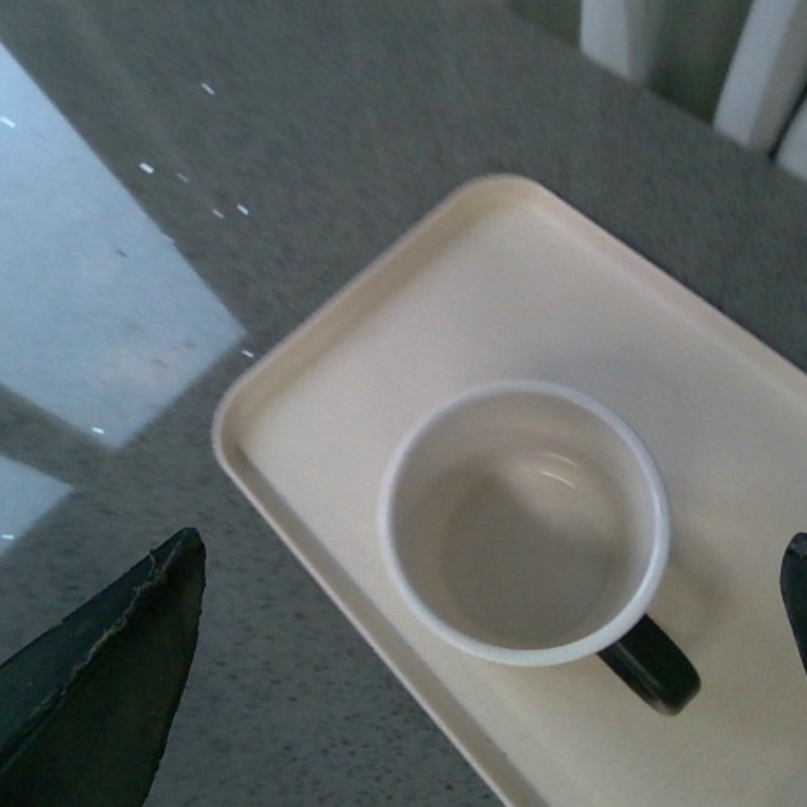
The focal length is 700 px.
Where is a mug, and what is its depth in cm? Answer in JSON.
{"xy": [524, 514], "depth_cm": 34.7}
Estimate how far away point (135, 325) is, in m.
0.432
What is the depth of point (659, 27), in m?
0.395
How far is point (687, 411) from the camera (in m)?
0.364
